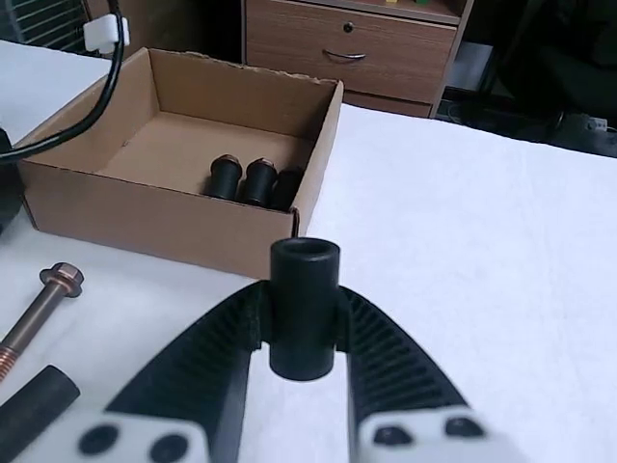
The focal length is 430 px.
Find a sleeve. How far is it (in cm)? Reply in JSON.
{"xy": [304, 274], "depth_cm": 11.9}
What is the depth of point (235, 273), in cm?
24.9
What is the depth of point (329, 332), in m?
0.127
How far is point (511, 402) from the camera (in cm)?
21.0
